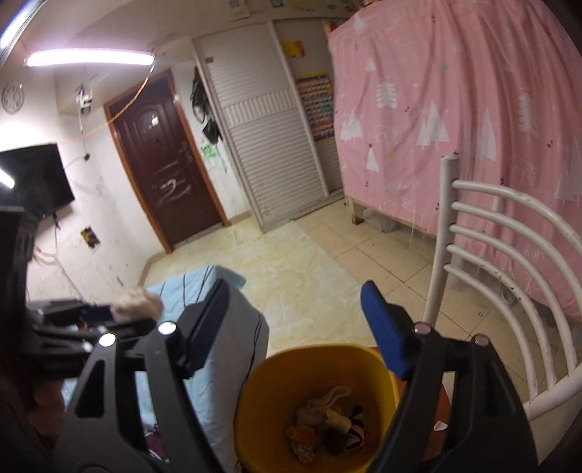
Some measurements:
Has the point at [280, 107] got more than 3 m of space between it and the camera? Answer yes or no.
=> No
depth from camera for the point at [314, 265]
=> Maybe 1.52 m.
How far is the point at [280, 107] located from the point at [107, 169]?
=> 2.06 m
Of the point at [303, 95] and the point at [320, 191], is the latter farther from the camera? Answer yes or no.
=> Yes
What's the distance from my viewpoint to the point at [107, 169]?
=> 1.83 m, roughly.
